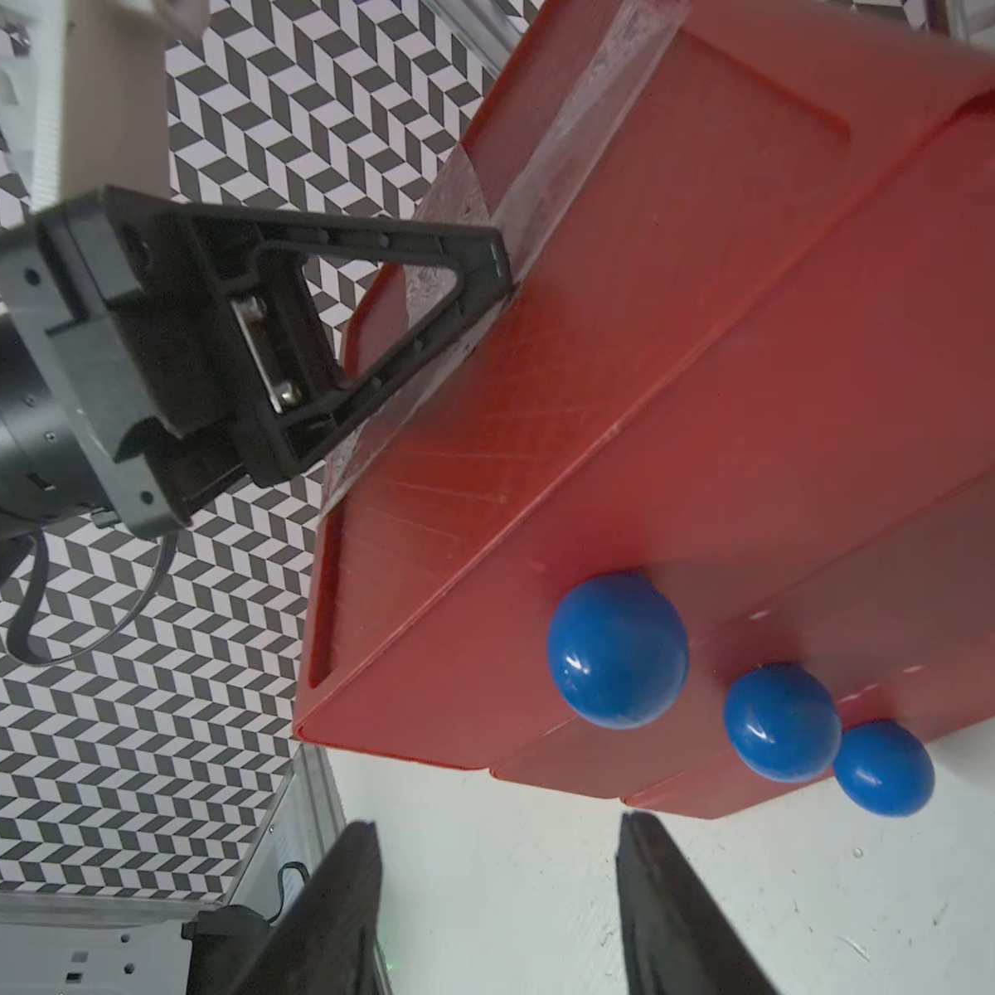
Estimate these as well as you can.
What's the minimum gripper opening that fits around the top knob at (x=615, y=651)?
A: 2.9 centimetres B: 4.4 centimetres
A
